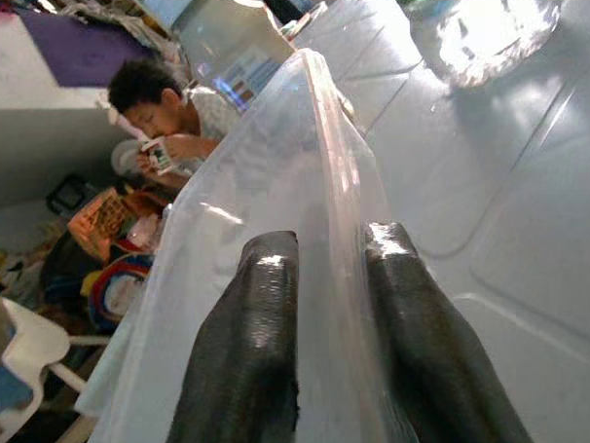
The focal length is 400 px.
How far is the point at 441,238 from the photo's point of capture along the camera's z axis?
142 mm

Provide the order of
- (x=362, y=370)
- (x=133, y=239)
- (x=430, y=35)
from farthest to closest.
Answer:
1. (x=133, y=239)
2. (x=430, y=35)
3. (x=362, y=370)

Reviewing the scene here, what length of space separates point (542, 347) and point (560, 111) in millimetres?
94

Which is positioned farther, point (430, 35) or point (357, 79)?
point (357, 79)

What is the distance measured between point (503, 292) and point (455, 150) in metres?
0.079

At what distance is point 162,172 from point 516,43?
107.4cm

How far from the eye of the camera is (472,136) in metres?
0.169

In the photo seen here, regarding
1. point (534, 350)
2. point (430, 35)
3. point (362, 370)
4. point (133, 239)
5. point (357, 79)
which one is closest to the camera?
point (362, 370)

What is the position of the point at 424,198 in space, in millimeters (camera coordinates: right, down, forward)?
(54, -10, 163)

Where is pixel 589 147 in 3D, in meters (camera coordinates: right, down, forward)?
(0.095, -0.024, 0.125)

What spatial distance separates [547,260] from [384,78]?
0.644ft

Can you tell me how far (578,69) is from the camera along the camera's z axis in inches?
5.98

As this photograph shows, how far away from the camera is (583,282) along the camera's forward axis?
10.0 centimetres

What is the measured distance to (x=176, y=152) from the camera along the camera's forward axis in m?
1.092

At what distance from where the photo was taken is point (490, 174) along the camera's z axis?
0.483 ft

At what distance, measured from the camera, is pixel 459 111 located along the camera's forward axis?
0.188m

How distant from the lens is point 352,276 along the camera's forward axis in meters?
0.079

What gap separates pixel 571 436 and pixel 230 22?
0.676 ft

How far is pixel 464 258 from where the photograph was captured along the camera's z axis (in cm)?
12.9

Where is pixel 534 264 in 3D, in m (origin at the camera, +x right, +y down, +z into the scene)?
(0.069, 0.012, 0.112)

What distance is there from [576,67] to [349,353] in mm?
157

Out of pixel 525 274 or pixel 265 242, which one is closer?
pixel 265 242
